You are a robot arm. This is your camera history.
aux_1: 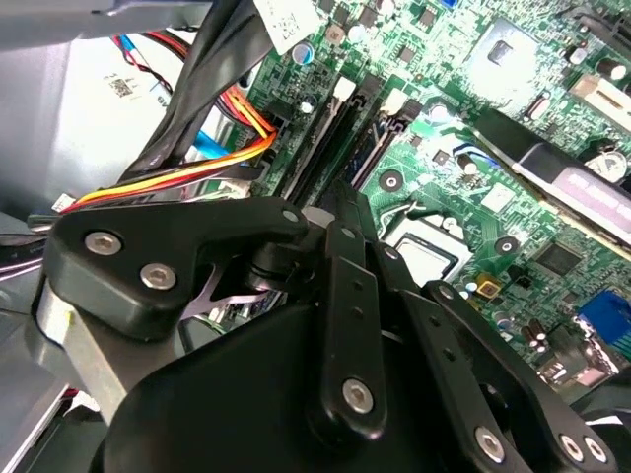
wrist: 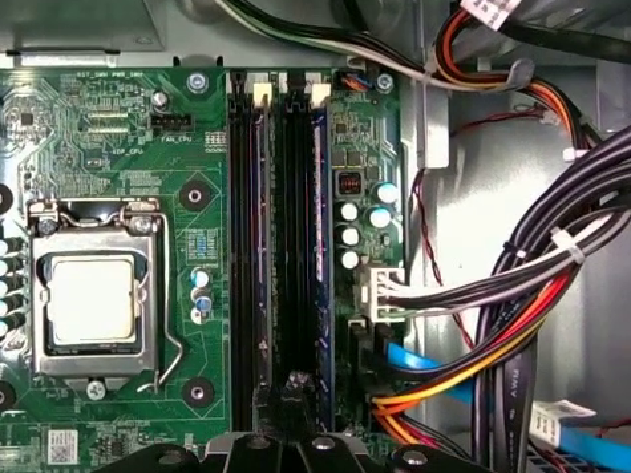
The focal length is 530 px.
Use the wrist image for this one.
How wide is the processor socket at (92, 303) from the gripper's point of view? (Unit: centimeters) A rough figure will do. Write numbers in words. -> Three centimetres.
